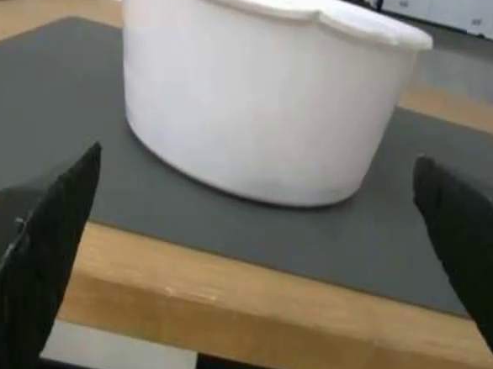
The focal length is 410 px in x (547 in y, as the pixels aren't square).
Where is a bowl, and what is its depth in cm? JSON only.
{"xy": [259, 101], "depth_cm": 22.8}
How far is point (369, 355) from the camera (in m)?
0.21
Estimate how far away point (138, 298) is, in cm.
20.2
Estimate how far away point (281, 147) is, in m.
0.24
